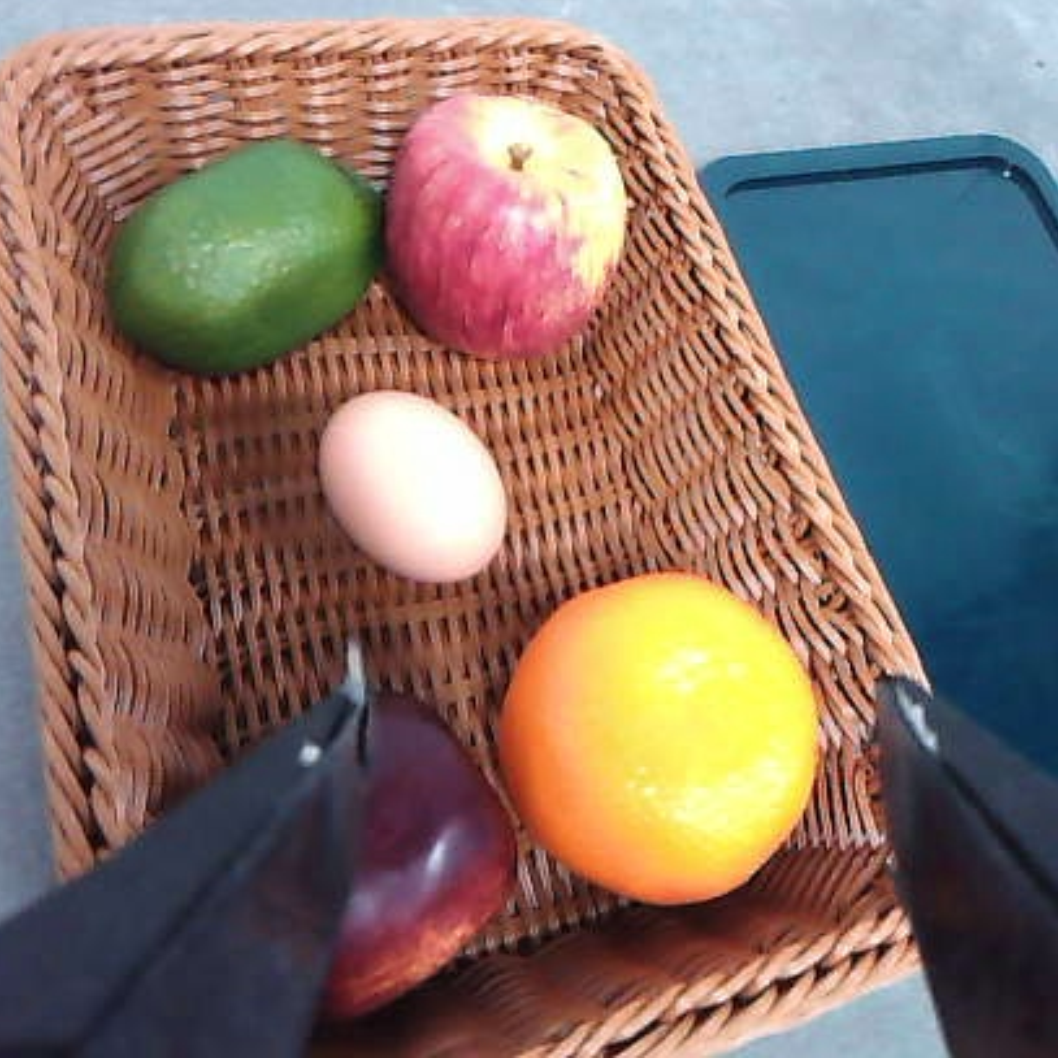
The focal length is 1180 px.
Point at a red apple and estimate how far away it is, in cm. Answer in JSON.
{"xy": [508, 193], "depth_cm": 32.5}
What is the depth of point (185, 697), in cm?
28.9
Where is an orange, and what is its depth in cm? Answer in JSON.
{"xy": [658, 726], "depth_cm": 26.8}
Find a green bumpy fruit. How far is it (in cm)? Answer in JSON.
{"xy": [243, 258], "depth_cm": 31.5}
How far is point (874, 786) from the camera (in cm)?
29.7
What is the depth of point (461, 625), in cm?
33.5
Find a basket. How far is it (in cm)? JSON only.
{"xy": [196, 588], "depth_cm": 31.6}
